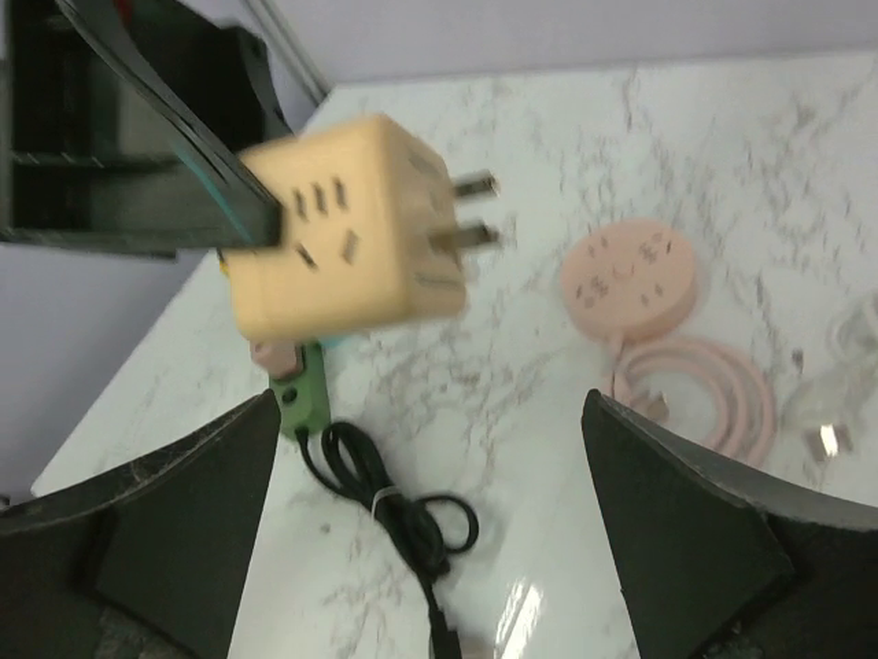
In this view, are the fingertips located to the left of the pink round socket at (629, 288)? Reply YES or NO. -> YES
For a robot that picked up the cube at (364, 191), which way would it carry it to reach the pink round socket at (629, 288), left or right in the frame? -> Right
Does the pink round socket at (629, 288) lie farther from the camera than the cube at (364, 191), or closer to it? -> Farther
